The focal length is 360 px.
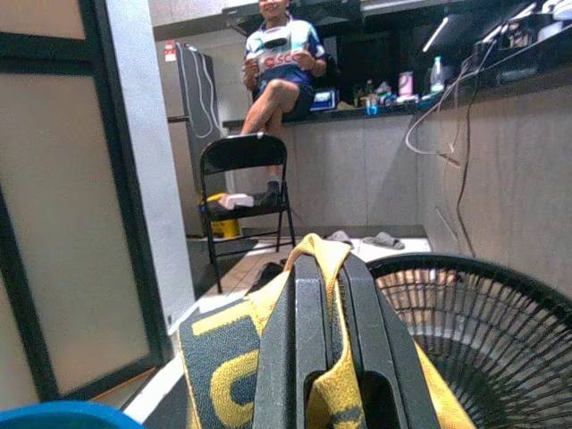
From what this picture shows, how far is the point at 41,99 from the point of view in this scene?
0.910 m

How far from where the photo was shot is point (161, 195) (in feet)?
3.901

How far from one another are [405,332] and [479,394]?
0.311 meters

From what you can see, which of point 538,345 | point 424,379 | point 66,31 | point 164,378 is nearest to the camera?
point 424,379

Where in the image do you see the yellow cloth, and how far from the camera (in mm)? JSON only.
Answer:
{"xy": [326, 259], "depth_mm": 95}

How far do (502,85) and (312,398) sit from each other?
860mm

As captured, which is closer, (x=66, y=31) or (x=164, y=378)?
(x=66, y=31)

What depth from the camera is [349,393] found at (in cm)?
6.6

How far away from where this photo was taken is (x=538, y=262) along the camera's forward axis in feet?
1.995

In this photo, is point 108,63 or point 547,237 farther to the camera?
point 108,63

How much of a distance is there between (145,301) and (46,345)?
269 millimetres

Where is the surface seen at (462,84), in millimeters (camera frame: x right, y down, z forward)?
(496, -354, 1014)

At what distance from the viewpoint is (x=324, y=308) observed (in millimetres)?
80

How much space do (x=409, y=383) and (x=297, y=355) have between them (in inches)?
0.85

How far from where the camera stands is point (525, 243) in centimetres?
66.3

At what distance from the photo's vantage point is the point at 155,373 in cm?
113.9

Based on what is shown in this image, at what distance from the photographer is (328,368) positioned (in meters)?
0.068

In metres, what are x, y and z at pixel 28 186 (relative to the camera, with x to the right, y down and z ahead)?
(-0.640, -0.061, 0.899)
